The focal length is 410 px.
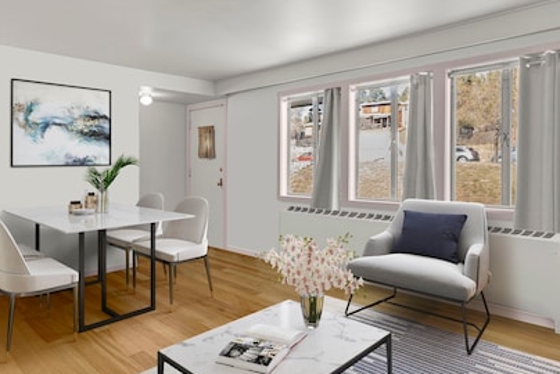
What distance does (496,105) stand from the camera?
3505 millimetres

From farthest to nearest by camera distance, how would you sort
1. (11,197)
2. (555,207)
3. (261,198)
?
(261,198)
(11,197)
(555,207)

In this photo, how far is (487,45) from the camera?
3.39 metres

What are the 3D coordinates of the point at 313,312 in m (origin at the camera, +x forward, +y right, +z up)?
(2.10, 0.17, -0.63)

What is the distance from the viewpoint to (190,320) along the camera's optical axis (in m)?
3.27

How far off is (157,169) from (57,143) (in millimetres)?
2064

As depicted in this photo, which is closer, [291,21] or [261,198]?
[291,21]

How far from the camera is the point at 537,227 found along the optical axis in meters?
3.18

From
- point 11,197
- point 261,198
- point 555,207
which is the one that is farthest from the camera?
point 261,198

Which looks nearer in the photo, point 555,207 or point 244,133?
point 555,207

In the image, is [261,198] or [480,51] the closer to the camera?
[480,51]

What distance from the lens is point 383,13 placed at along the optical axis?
3.12m

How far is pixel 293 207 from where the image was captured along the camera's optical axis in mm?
4946

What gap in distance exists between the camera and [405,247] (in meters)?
3.37

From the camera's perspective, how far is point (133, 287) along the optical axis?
412 centimetres

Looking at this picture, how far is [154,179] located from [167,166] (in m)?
0.29

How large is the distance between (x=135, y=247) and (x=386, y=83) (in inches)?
115

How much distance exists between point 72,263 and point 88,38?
7.62 feet

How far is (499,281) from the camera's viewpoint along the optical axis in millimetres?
3333

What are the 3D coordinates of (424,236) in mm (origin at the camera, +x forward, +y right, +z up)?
(3297, 1140, -384)

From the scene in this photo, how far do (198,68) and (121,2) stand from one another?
208cm

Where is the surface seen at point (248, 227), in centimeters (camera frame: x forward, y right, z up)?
(551, -42, -54)

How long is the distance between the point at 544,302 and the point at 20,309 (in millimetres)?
4183
